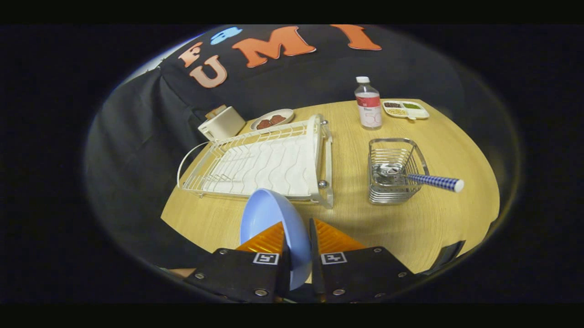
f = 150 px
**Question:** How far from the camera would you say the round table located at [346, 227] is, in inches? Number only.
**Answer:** 9.3

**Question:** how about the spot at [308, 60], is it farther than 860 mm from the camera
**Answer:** No.

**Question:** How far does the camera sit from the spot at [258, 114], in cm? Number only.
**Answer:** 80.1

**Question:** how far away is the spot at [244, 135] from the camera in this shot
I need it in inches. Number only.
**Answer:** 18.2

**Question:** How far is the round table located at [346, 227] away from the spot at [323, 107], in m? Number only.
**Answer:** 0.473

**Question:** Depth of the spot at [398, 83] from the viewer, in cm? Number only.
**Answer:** 43.6

